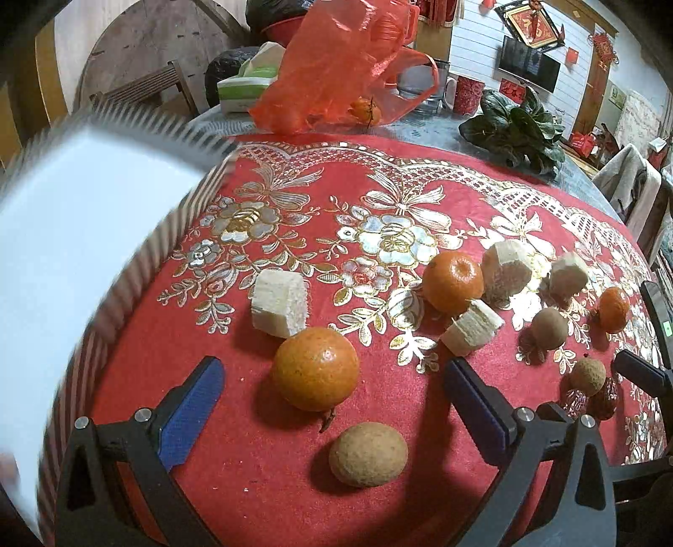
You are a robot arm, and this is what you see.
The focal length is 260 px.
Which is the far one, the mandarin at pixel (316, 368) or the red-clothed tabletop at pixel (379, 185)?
the red-clothed tabletop
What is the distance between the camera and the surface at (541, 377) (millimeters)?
104 millimeters
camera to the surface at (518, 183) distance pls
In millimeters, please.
225 millimeters
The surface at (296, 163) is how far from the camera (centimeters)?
22 centimeters
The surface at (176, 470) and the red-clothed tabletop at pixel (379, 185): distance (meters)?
0.23 meters
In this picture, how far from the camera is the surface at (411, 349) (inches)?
5 inches
